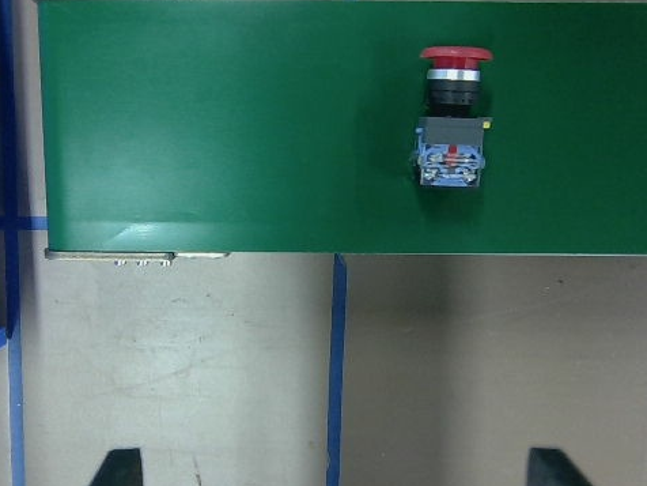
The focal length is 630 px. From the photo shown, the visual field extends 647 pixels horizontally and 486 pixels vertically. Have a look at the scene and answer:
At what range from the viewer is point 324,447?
47.0cm

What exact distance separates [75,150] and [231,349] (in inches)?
7.01

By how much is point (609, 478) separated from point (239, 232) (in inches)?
13.27

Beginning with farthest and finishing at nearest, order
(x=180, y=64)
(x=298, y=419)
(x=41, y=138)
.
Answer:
(x=298, y=419)
(x=41, y=138)
(x=180, y=64)

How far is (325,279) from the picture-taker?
45.1 cm

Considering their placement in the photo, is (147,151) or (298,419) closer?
(147,151)

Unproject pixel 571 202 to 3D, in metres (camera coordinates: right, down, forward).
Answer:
(0.149, -0.025, 0.385)

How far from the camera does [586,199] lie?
0.385 metres

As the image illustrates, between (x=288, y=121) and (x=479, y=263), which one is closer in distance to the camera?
(x=288, y=121)

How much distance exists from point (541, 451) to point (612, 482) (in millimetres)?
398

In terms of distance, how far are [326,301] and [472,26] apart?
207 millimetres

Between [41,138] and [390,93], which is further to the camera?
[41,138]

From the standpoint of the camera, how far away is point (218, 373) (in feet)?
1.503

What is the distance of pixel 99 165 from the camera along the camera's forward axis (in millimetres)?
373

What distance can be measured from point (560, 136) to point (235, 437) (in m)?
0.305

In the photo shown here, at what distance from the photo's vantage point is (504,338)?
0.464 metres

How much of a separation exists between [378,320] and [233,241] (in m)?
0.133

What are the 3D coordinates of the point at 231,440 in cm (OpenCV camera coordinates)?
(-6.8, 14.6, 46.6)

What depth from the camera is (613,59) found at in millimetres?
374

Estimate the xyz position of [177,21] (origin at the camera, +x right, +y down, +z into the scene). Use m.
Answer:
(-0.085, -0.129, 0.360)

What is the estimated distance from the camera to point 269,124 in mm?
374

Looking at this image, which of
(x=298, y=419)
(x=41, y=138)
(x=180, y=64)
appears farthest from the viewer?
(x=298, y=419)

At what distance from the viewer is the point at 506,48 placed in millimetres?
371
